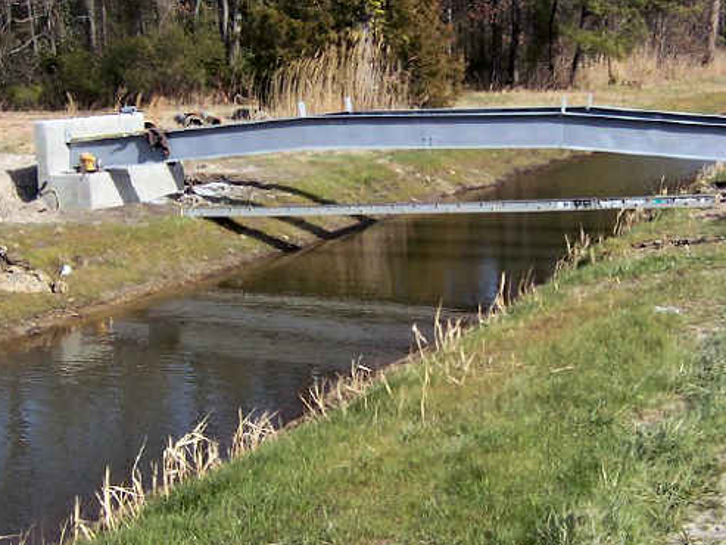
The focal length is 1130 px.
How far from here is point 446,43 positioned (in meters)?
27.6

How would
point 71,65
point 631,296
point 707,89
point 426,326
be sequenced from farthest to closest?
point 707,89 → point 71,65 → point 426,326 → point 631,296

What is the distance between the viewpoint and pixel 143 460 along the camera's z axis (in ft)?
29.5

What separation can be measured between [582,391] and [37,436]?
477 centimetres

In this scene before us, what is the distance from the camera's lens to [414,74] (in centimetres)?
2584

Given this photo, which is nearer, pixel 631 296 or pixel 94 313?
pixel 631 296

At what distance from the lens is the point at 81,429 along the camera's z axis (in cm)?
982

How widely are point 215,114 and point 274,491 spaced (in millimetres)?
18246

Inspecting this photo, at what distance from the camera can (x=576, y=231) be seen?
1756cm

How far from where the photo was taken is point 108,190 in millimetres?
16521

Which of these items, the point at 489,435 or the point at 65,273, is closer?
the point at 489,435

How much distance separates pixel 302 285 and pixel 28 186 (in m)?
4.91

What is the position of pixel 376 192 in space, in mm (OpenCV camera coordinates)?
(237, -1429, 20136)

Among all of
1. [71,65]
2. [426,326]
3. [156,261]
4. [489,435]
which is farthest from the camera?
[71,65]

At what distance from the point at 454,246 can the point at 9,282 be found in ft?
21.7

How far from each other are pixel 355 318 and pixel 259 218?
4831mm

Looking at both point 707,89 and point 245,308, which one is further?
point 707,89

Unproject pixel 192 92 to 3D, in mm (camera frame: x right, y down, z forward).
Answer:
(-4128, -4371, 27612)

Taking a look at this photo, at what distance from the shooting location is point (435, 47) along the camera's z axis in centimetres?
2611

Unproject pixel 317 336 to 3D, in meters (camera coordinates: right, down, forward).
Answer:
(-0.50, 0.71, 12.55)

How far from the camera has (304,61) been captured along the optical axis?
2435cm

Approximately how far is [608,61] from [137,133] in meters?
25.4

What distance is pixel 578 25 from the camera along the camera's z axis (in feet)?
125
